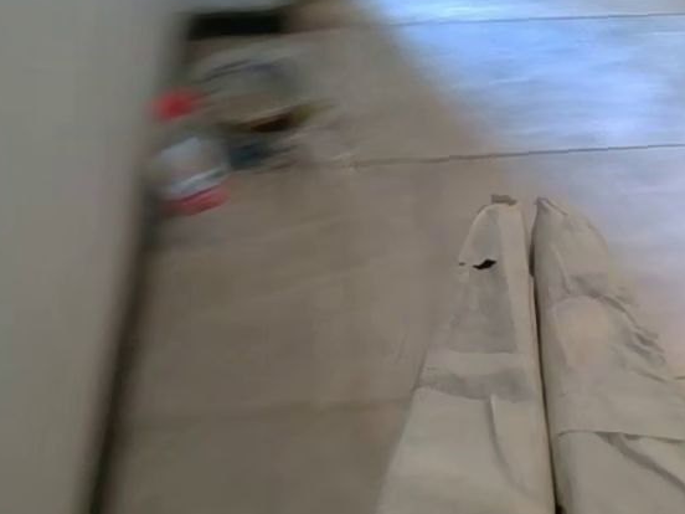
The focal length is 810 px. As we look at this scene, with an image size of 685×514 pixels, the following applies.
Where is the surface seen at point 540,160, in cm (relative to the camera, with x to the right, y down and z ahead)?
(29.2, -14.1, 115.8)

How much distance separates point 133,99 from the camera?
1.098 meters

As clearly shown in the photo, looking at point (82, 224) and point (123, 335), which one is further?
point (123, 335)

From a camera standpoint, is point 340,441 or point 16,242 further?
point 340,441

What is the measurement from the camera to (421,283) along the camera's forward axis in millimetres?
1012

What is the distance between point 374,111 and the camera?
4.148 ft

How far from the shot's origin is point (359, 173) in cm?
116.4

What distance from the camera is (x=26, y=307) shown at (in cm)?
72.0

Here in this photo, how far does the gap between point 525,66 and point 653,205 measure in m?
0.374

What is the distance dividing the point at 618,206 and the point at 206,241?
559 millimetres

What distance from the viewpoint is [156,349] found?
38.38 inches

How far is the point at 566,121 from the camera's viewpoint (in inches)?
47.98

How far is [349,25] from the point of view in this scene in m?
1.442

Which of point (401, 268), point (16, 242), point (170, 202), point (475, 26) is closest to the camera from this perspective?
point (16, 242)

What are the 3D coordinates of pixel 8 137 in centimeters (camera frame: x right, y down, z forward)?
(-27.2, -9.9, 70.9)

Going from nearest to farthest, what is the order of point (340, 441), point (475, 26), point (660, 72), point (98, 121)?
1. point (340, 441)
2. point (98, 121)
3. point (660, 72)
4. point (475, 26)

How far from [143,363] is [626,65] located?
900 millimetres

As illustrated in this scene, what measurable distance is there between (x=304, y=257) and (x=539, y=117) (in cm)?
44.7

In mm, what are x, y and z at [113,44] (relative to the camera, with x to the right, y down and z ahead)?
(-273, -259, 1028)

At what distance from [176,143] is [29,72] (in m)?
0.243

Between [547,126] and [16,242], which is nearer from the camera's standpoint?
[16,242]

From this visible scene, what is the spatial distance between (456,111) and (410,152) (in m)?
0.122

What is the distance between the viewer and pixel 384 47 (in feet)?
4.546
